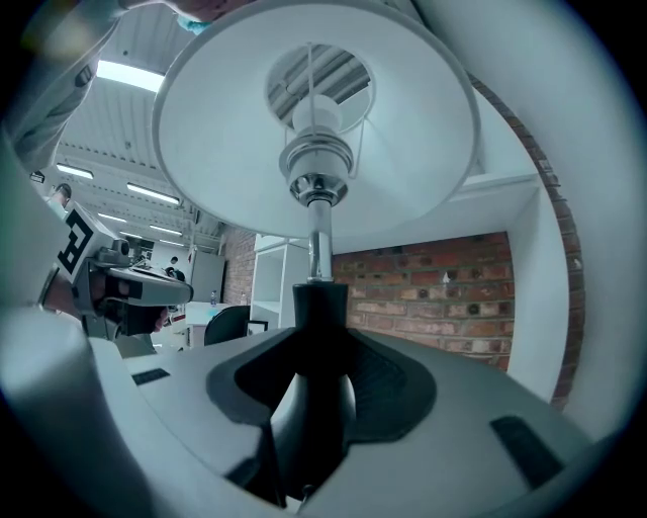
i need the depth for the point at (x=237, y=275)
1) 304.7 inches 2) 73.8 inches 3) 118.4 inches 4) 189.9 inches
2) 73.8 inches
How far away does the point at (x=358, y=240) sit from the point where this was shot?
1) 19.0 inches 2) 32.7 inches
1) 19.0 inches
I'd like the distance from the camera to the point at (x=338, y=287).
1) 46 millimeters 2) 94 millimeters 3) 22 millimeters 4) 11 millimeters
2) 94 millimeters
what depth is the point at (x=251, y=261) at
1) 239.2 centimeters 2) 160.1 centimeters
2) 160.1 centimeters
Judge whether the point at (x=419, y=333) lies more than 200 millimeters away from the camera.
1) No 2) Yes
2) Yes
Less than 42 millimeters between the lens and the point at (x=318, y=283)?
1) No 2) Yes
1) No
